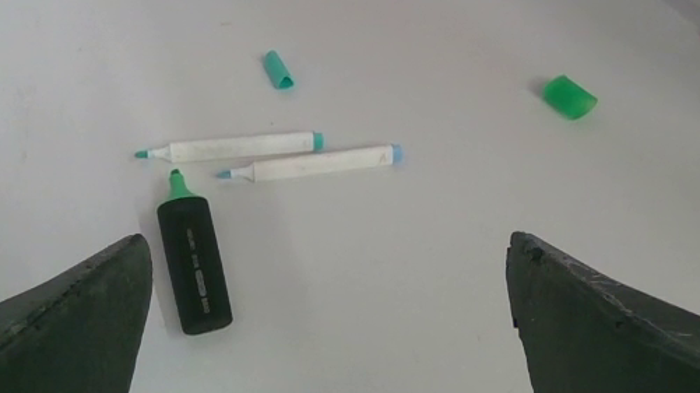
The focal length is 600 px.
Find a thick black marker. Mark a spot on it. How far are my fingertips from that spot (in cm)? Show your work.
Where the fingertips would meet: at (329, 249), depth ≈ 14.9 cm
Thick black marker: at (186, 218), depth ≈ 31.1 cm
Ahead = object depth − fingertip depth = 31.1 − 14.9 = 16.2 cm
Right of the fingertips ≈ -7.6 cm
Down from the fingertips ≈ 0.3 cm
Total distance = √(ahead² + right² + down²) = √(16.2² + (-7.6)² + 0.3²) = 17.9 cm
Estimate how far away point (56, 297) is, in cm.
10.4
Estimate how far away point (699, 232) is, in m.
0.363
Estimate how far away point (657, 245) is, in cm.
35.3
